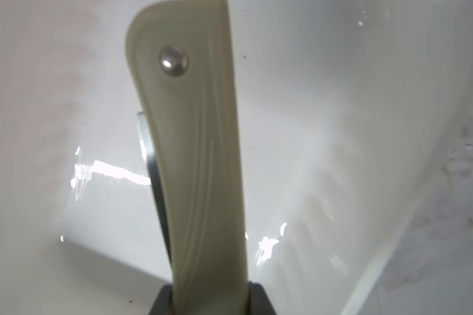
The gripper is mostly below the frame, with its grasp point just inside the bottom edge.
What is the depth value of the white storage box near [323, 1]?
a. 4.9cm b. 2.8cm c. 15.0cm d. 8.6cm
c.
Please give the horizontal and the vertical move that line up the jaws with the white storage box near [323, 1].
a. 5.4cm to the left, then 7.4cm down b. 5.4cm to the right, then 7.4cm down c. 5.4cm to the left, then 7.4cm up d. 5.4cm to the right, then 7.4cm up
d.
